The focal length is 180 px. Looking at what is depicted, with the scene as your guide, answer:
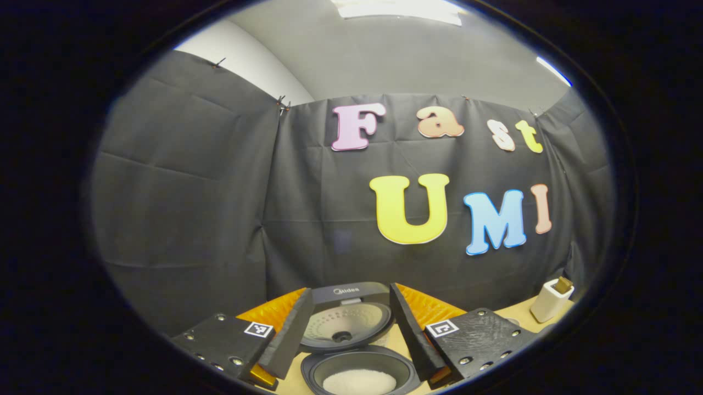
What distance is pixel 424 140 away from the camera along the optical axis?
0.829 meters

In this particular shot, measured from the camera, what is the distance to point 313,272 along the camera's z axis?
29.48 inches

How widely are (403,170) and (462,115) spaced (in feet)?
2.091

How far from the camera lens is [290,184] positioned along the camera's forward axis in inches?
34.34

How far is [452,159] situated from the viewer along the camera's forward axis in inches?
30.31

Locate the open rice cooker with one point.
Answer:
[351, 351]

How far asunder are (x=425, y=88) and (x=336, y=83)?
1.462m

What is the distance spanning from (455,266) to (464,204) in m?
0.333

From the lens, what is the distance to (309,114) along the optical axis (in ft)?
3.325

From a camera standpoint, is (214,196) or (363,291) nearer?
(363,291)

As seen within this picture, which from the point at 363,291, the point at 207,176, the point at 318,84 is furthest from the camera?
the point at 318,84

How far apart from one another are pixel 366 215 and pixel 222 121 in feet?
2.943

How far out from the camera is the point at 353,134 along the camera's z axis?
0.906 m

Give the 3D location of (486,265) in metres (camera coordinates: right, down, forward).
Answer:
(0.650, 0.367, 0.609)

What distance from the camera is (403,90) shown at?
227.5 centimetres

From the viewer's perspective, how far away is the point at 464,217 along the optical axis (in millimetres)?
694

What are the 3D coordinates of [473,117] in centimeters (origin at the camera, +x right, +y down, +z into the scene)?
(77.3, -59.1, 81.1)

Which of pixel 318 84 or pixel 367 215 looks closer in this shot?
pixel 367 215
